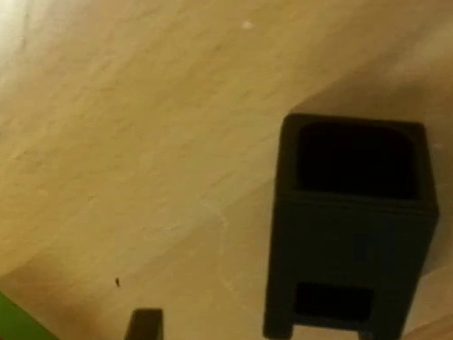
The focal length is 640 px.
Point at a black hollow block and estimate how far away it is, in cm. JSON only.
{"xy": [355, 212], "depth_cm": 17.3}
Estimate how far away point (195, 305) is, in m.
0.277
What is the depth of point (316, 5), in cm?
18.0
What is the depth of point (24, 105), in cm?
21.8
